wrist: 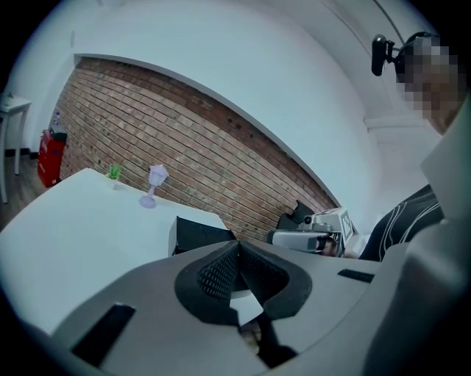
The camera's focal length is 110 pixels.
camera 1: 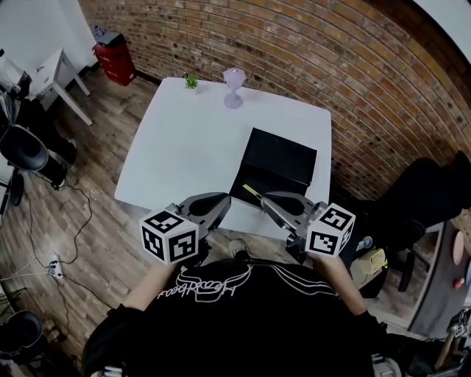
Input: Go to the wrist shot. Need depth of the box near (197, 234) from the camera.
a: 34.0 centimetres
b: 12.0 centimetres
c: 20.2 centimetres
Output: a
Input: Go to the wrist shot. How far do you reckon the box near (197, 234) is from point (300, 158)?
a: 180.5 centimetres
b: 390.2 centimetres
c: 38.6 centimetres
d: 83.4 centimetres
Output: d
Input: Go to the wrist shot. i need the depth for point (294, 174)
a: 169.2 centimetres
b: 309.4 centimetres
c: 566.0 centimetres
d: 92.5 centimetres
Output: d
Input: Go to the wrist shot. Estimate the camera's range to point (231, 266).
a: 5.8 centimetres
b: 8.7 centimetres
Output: b
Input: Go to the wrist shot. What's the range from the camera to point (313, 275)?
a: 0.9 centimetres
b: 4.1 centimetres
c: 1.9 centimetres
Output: b
